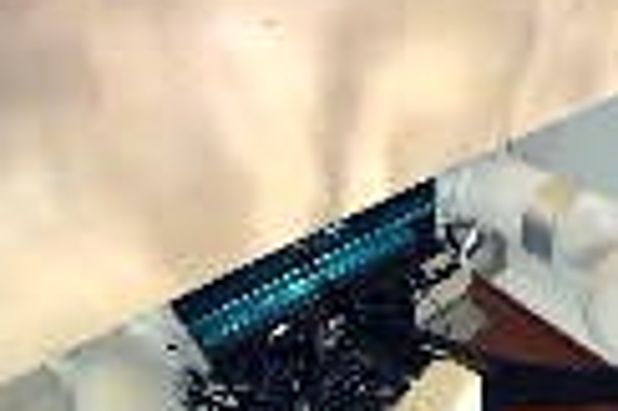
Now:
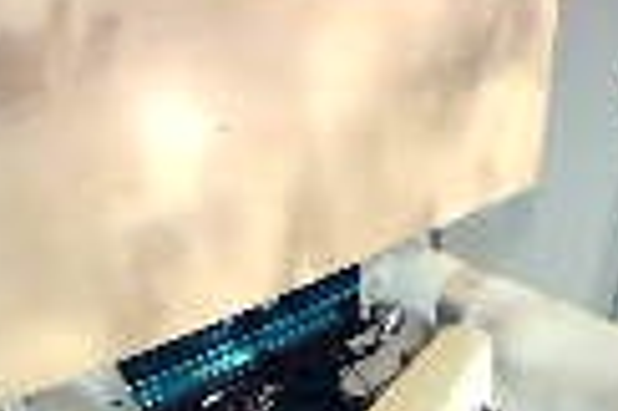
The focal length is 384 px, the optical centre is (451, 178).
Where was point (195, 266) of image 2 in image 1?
[249, 193]
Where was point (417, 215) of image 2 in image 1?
[493, 129]
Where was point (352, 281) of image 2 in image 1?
[426, 197]
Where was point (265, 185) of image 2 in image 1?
[323, 97]
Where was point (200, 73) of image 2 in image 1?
out of view
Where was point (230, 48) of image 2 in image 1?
out of view
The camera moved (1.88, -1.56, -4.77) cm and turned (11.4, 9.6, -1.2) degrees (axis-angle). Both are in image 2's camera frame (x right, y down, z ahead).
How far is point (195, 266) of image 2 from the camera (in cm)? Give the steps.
Same point in image 1: (249, 193)
Lens distortion: too large to triangulate
Estimated depth: about 29.1 cm
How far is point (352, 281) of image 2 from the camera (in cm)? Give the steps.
Same point in image 1: (426, 197)
Lens distortion: small
Without the rotation = (426, 197) rotated by (-11.4, -9.6, 1.2) degrees = (357, 276)
Disparity in x = 357 - 352 = 5 px, too small to triangulate
Estimated depth: about 50.4 cm
